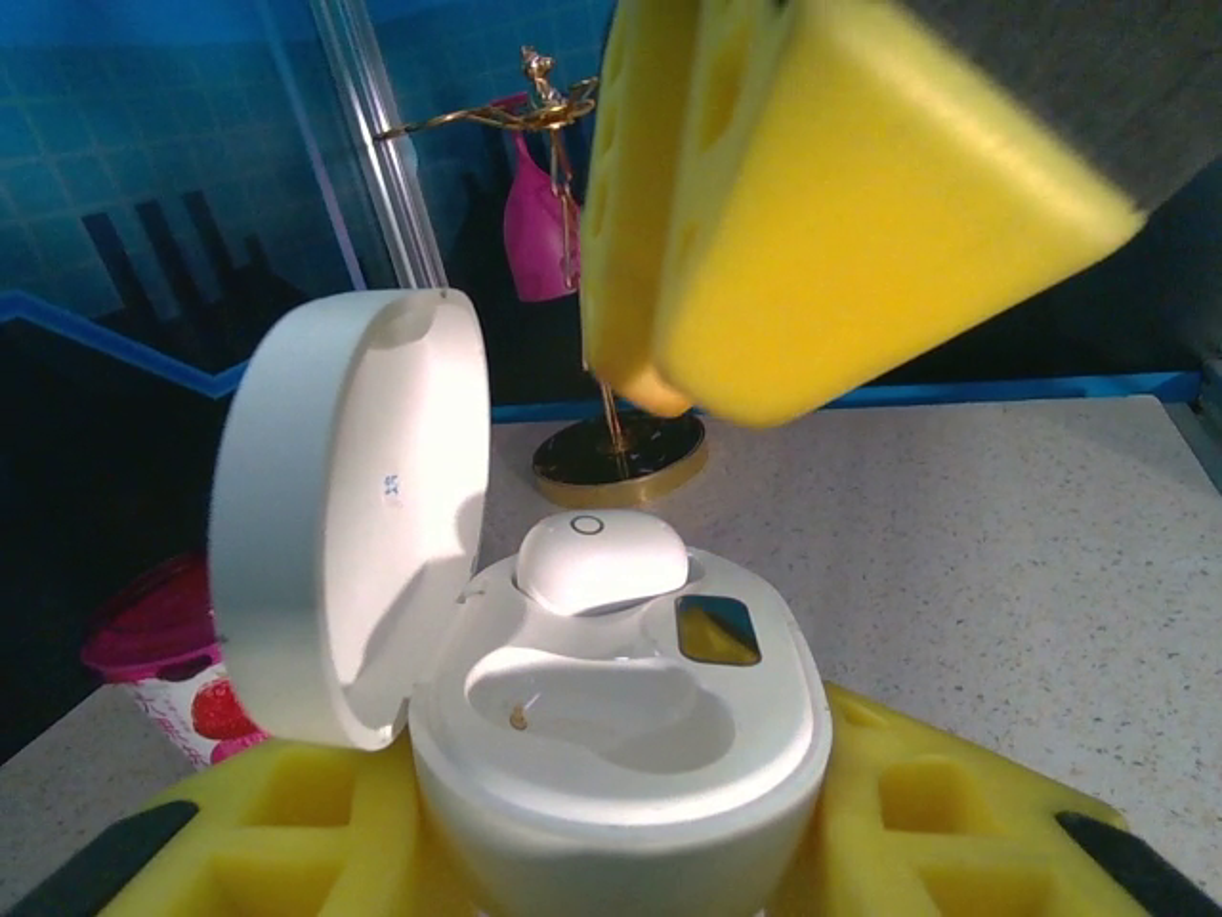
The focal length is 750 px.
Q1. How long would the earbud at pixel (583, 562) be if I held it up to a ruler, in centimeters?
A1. About 2.0cm.

